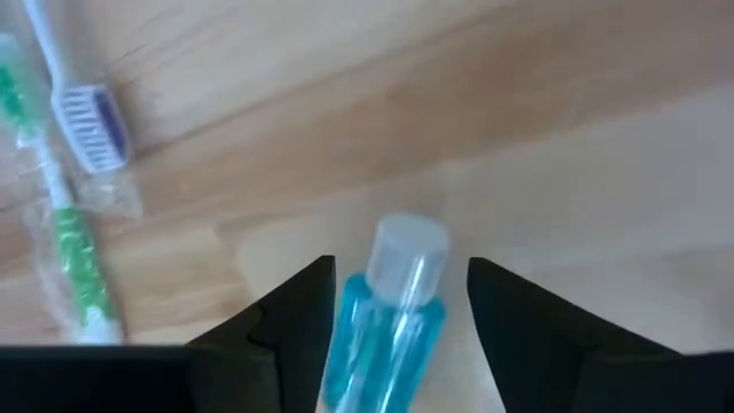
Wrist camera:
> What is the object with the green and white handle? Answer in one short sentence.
It is a toothbrush in clear plastic packaging.
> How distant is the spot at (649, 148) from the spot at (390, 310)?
3.4 inches
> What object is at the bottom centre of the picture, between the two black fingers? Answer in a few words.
A bottle of blue liquid
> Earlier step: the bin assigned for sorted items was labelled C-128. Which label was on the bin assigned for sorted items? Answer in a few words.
C-128
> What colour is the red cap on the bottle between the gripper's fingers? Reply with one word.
White; it isn't red.
